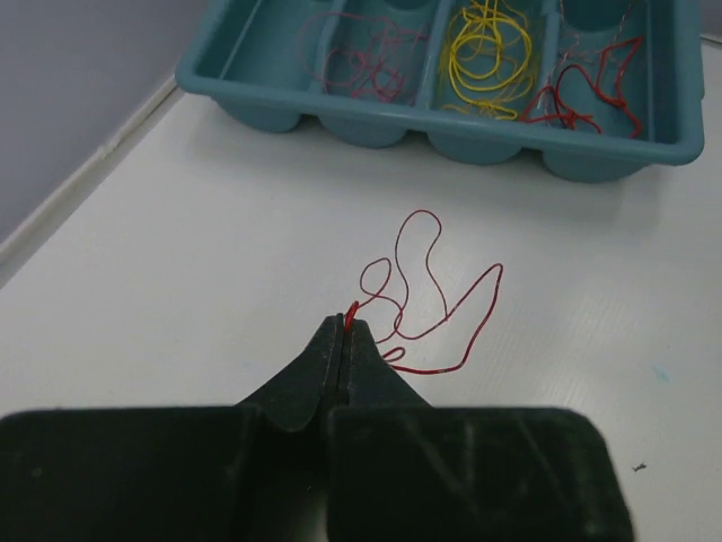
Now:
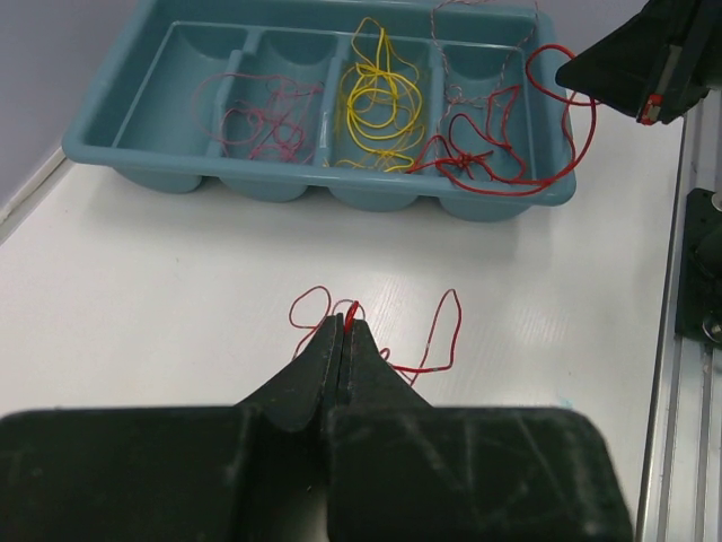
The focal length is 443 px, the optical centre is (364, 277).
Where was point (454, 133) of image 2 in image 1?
[562, 87]
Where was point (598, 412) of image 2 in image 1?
[695, 391]
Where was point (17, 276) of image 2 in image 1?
[126, 199]
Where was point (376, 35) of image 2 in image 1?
out of view
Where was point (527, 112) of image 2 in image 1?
[649, 67]
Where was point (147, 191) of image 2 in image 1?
[245, 128]
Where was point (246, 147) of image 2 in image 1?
[345, 89]
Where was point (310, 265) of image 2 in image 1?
[400, 212]
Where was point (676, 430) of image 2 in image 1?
out of view
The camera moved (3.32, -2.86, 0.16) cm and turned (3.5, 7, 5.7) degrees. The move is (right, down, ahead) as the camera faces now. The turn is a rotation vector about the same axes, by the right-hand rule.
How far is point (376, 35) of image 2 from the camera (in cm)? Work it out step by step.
In image 1: out of view, so can't triangulate
Depth ≈ 56.8 cm
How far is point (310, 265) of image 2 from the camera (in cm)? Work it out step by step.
In image 1: (400, 212)
Lens distortion: small
Corrected for the turn = (400, 212) rotated by (-3.5, -7, -5.7) degrees = (341, 239)
Parallax in x = 341 - 310 = 31 px
Pixels from centre = 341 - 364 = -23 px
Depth = (focal length * move right - pixels from centre * move ahead) / parallax = (443 * 3.32 - (-23) * 0.16) / 31 = (1470.76 - (-3.68)) / 31 = 1474.44 / 31 = 47.6 cm
